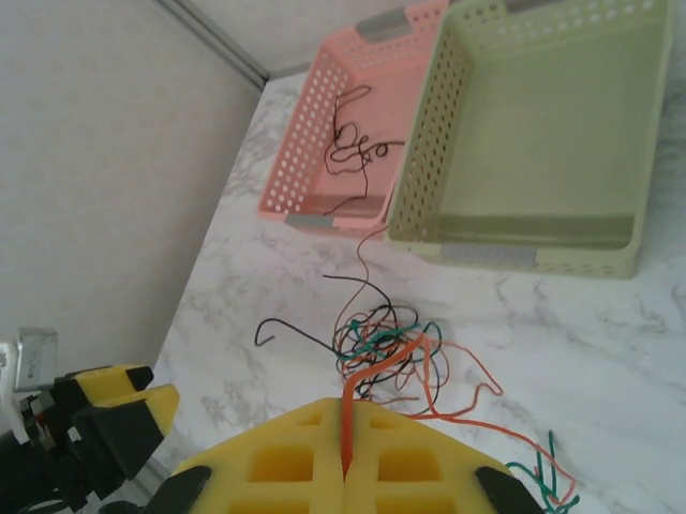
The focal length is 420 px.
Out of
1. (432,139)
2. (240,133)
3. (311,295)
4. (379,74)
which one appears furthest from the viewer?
(240,133)

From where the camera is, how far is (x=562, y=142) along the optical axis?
41.9 cm

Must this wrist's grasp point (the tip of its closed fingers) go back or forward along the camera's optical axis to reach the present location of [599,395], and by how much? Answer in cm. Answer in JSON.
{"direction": "forward", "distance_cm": 24.0}

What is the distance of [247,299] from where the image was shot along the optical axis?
644mm

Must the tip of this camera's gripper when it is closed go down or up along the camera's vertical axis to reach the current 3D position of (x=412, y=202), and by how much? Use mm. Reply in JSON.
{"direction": "up", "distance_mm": 95}

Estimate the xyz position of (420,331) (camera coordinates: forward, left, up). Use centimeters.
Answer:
(44.4, -8.1, -7.5)

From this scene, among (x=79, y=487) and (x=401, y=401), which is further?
(x=401, y=401)

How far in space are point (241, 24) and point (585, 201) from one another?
0.67 m

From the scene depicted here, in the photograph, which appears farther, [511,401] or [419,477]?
[511,401]

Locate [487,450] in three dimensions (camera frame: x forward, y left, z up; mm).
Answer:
(369, -126, -167)

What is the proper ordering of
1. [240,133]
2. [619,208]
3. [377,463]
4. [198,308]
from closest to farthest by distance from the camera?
[377,463] < [619,208] < [198,308] < [240,133]

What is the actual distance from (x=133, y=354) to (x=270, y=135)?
47.2 centimetres

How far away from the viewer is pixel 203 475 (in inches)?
2.42

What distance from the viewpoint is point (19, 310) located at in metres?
0.63

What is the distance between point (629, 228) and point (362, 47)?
1.391 ft

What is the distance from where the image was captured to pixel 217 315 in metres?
0.68

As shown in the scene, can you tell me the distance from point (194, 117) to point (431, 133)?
0.54m

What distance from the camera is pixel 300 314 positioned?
0.56 metres

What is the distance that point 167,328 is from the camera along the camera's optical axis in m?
0.81

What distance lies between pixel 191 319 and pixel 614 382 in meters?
0.61

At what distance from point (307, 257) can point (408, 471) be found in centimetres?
52.8

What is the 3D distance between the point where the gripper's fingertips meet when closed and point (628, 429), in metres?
0.32

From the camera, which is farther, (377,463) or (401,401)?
(401,401)

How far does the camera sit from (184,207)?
0.81 meters

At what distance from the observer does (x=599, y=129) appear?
0.40 m

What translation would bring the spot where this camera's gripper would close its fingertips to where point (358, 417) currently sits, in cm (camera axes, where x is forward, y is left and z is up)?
(-1.2, -0.3, 0.5)

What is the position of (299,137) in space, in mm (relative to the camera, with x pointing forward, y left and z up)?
(597, 61, 174)
